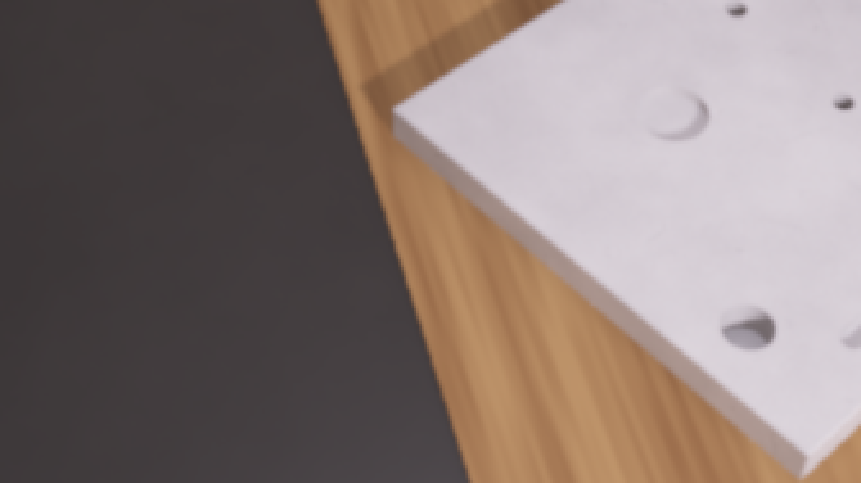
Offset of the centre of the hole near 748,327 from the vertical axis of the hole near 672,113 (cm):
7.3 cm
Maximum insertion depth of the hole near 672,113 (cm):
0.3 cm
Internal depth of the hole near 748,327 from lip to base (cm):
1.0 cm
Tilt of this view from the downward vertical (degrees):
38°
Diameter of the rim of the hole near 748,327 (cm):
1.4 cm
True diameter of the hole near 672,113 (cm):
2.0 cm
